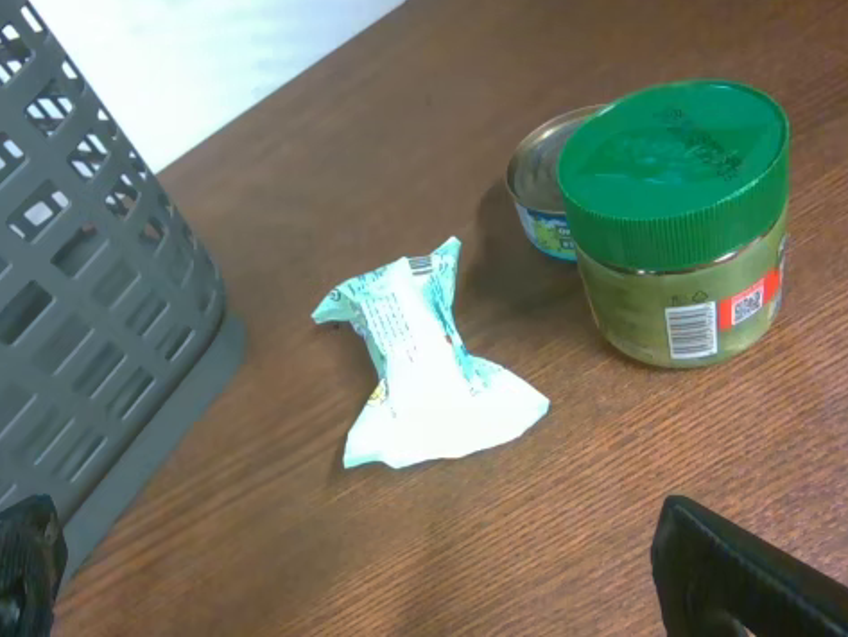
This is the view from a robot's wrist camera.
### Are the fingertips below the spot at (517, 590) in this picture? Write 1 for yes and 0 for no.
0

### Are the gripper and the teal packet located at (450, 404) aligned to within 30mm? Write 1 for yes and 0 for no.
0

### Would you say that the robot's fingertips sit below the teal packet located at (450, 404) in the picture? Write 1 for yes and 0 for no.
1

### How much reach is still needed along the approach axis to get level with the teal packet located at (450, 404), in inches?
4.6in

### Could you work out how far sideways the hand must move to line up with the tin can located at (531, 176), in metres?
0.082m right

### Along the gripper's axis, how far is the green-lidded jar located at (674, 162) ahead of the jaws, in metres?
0.112m

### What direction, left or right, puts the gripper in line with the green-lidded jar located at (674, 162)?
right

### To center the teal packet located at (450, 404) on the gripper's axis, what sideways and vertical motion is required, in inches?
1.3in right, then 2.1in down

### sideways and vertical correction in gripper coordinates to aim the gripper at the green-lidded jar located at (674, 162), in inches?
3.8in right, then 1.5in up

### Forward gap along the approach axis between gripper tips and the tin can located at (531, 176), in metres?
0.216m

